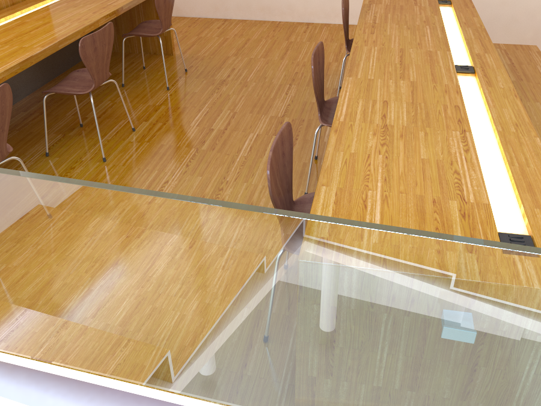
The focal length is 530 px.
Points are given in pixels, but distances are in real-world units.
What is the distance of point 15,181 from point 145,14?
3.50 meters

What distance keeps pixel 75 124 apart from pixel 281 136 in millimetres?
2177

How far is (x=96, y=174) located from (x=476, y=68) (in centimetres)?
206

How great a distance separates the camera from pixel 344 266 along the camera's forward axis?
4.18 ft

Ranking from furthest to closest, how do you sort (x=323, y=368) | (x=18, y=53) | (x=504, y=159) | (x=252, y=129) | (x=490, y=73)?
(x=252, y=129), (x=18, y=53), (x=490, y=73), (x=504, y=159), (x=323, y=368)

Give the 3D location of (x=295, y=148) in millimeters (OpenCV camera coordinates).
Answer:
(150, -328, 3193)

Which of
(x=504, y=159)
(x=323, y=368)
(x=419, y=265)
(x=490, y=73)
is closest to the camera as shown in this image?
(x=419, y=265)

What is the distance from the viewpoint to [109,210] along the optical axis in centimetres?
139

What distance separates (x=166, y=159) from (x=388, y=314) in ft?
6.76

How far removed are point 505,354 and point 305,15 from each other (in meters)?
4.86

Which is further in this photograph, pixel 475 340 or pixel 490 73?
pixel 490 73

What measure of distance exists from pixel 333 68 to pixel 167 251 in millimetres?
3306

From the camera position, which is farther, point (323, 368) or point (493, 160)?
point (493, 160)

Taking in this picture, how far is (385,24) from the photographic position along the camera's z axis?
3230mm

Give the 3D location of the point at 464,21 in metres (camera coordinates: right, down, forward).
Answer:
(1.21, -1.13, 3.29)

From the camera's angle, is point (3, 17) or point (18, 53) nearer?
point (18, 53)

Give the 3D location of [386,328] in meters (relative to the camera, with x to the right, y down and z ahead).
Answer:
(0.29, 0.32, 1.34)

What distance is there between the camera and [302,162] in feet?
10.00

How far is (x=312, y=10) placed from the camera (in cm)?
550

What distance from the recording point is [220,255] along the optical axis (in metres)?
1.37

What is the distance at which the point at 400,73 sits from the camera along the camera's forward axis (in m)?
2.51

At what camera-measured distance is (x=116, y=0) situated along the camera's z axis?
12.6ft

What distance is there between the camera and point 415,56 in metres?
2.73
